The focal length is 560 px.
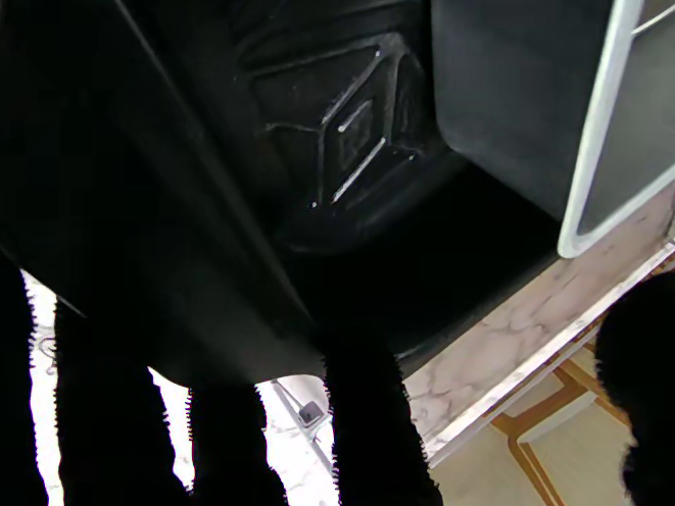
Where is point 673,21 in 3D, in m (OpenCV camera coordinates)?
(0.135, -0.094, 0.239)

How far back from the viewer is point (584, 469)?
761mm

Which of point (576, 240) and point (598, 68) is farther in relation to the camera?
point (576, 240)

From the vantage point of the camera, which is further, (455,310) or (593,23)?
(455,310)

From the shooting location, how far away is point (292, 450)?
350mm

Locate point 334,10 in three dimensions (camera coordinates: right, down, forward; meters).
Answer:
(-0.001, -0.062, 0.140)

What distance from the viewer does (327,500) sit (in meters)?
0.45

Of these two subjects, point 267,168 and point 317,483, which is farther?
point 317,483

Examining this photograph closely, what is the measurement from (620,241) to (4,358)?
478 millimetres

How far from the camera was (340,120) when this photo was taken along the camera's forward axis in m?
0.16

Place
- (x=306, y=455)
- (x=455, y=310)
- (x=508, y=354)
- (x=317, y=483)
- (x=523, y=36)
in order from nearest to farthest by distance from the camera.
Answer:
(x=523, y=36)
(x=455, y=310)
(x=306, y=455)
(x=317, y=483)
(x=508, y=354)

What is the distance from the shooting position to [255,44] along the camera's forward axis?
0.13 m

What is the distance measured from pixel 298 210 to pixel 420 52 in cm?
5.7

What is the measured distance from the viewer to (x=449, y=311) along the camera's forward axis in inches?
8.45

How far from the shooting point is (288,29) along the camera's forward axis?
0.13 m

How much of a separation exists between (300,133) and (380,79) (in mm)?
28

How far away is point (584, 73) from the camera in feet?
0.44

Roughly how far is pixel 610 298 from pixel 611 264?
7.2 cm

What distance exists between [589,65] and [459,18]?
0.04 metres

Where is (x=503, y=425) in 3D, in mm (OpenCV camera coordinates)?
(228, 241, 818)

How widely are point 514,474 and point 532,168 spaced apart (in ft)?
2.32

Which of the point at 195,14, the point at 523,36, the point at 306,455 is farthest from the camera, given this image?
the point at 306,455

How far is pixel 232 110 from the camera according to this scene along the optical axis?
0.13m
